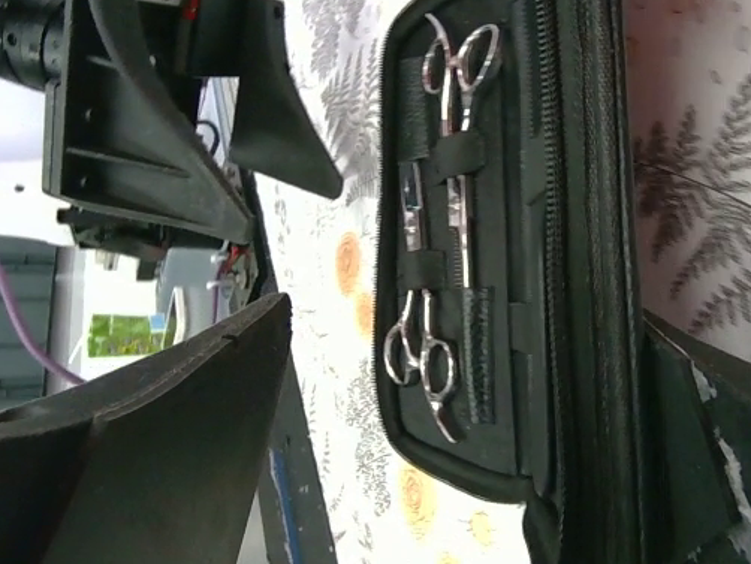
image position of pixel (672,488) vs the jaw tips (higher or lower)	Lower.
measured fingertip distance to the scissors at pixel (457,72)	14 centimeters.
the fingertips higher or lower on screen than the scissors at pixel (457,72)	Lower.
